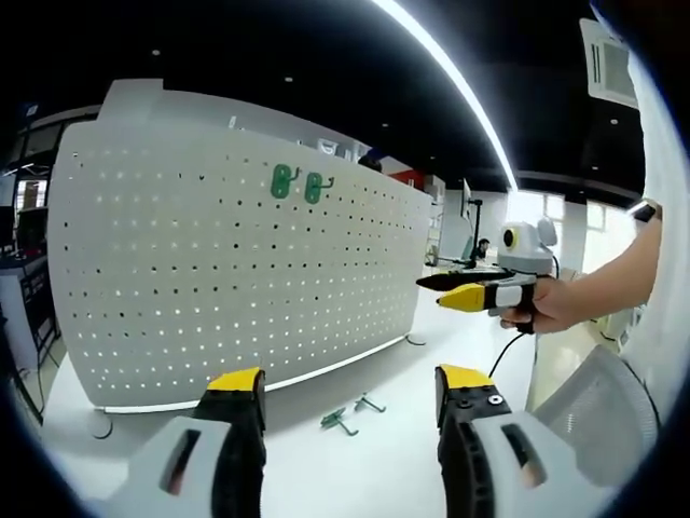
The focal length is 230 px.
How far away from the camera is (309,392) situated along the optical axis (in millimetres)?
330

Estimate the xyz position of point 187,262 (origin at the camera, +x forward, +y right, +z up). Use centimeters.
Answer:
(21.1, -18.2, 0.1)

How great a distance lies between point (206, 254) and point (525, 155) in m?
4.80

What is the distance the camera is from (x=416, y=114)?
265.4 centimetres

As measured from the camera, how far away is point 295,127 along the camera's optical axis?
2.67 m

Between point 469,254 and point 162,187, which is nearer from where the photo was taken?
point 162,187

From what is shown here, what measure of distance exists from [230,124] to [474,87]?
274.4 cm

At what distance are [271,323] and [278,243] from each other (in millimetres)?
113

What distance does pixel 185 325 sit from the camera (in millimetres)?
218

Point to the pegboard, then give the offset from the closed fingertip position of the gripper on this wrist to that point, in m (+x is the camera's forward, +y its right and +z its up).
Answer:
(216,281), offset (0.115, -0.155, 0.030)

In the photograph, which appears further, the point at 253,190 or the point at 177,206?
the point at 253,190

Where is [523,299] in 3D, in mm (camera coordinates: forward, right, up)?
(200, 198, -40)

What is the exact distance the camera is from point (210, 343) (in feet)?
0.80

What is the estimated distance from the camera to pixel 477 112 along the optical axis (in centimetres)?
192.9

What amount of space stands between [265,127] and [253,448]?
3.13m

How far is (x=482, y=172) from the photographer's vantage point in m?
4.06

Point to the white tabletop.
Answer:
[323, 475]

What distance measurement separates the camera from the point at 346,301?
0.40 m

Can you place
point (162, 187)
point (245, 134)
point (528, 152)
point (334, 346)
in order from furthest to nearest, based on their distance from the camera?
point (528, 152) > point (334, 346) > point (245, 134) > point (162, 187)
